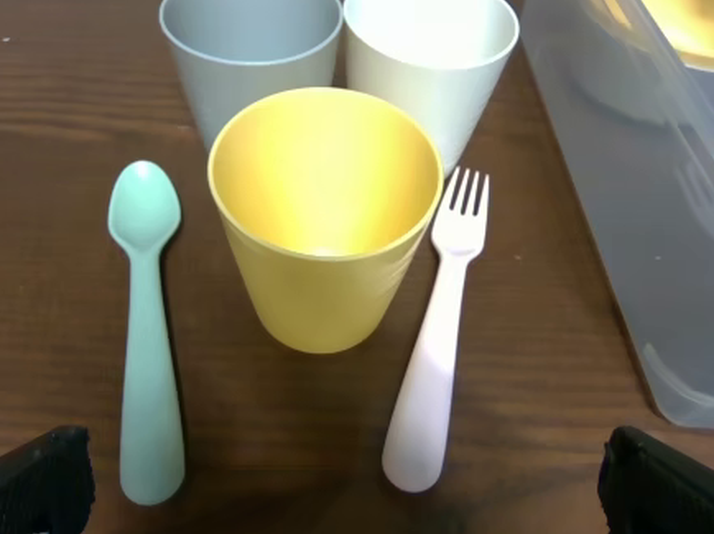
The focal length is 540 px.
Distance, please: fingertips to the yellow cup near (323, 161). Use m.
0.135 m.
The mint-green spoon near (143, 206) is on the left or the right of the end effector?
Left.
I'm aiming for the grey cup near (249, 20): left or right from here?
Left.
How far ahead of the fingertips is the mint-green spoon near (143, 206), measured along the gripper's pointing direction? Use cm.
16.6 cm.
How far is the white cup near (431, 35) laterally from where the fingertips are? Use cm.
Right 4.6 cm.
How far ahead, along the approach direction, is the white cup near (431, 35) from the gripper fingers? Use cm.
21.3 cm.
